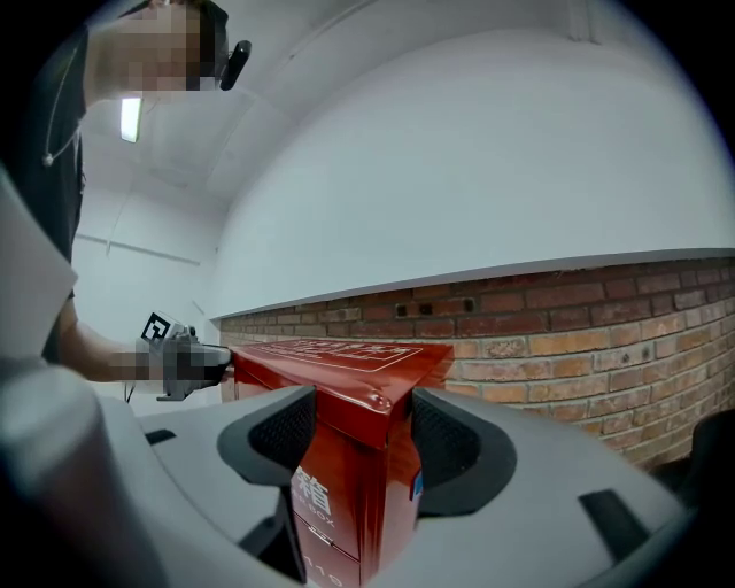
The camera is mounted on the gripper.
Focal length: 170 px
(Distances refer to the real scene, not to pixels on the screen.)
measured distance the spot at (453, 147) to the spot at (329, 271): 528 mm
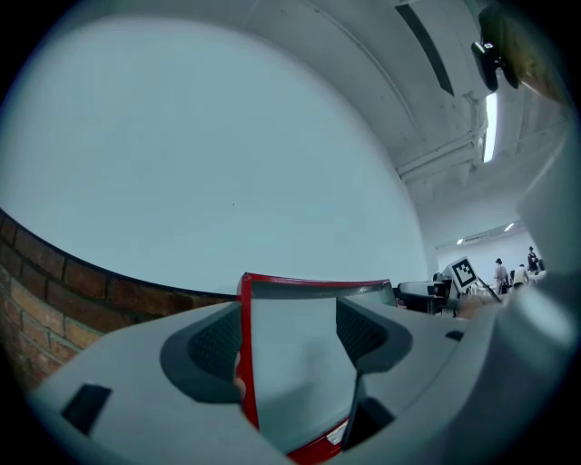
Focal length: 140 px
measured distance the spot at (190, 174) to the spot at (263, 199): 101 mm
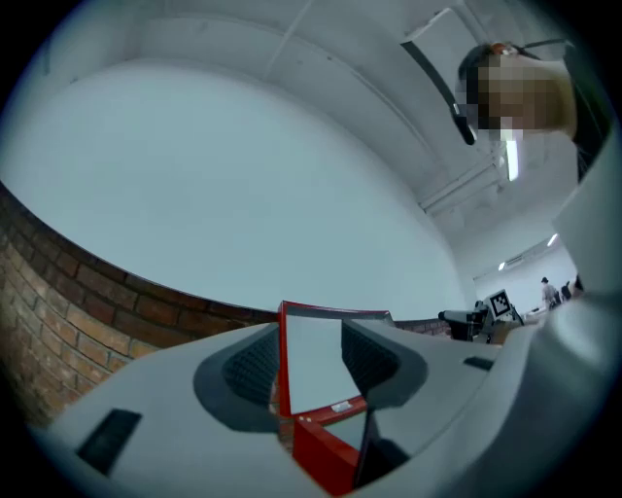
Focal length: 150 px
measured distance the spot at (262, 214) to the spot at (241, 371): 331 mm
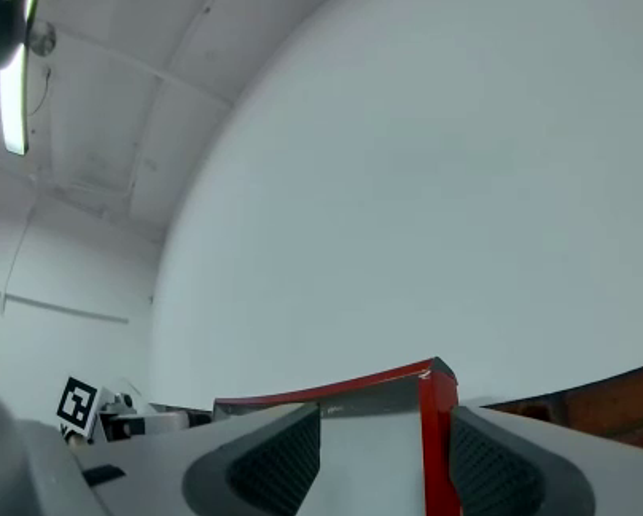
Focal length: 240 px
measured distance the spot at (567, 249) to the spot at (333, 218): 221 mm
